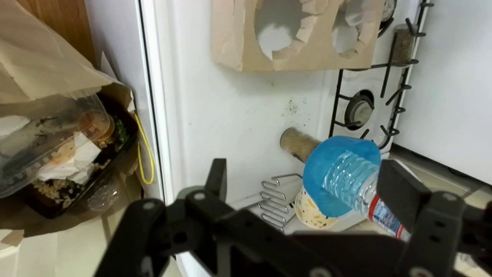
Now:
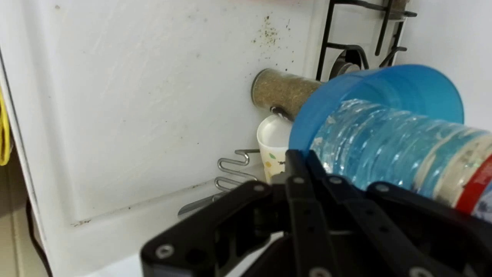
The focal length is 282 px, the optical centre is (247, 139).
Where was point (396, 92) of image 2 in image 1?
[355, 157]
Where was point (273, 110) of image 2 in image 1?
[292, 154]
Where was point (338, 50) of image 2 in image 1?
[347, 100]
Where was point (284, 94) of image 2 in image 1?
[298, 148]
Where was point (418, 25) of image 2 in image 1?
[425, 64]
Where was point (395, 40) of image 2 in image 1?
[404, 78]
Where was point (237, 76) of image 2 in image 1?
[272, 135]
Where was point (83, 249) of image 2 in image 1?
hidden
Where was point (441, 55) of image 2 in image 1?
[442, 91]
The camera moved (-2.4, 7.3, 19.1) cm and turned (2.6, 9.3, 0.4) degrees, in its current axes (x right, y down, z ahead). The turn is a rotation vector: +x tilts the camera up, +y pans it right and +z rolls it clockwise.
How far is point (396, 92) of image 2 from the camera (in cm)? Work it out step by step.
Match in image 1: (355, 157)
Lens distortion: small
Corrected for the turn = (355, 157) rotated by (-2.6, -9.3, -0.4) degrees = (306, 168)
Shift in x = 306 − 396 = -90 px
Pixels from centre = 306 − 247 = 59 px
Depth = (focal length × move right − pixels from centre × move ahead) ÷ shift = (282 × (-2.4) − 59 × 19.1) ÷ (-90) = (-676.8 − 1126.9) ÷ (-90) = -1803.7 ÷ (-90) = 20.0 cm
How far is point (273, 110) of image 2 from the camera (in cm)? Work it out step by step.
Match in image 1: (292, 154)
Lens distortion: small
Corrected for the turn = (292, 154) rotated by (-2.6, -9.3, -0.4) degrees = (246, 166)
Shift in y = 166 − 110 = 56 px
Pixels from centre = 166 − 139 = 27 px
Depth = (focal length × move down − pixels from centre × move ahead) ÷ shift = (282 × 7.3 − 27 × 19.1) ÷ 56 = (2058.6 − 515.7) ÷ 56 = 1542.9 ÷ 56 = 27.6 cm
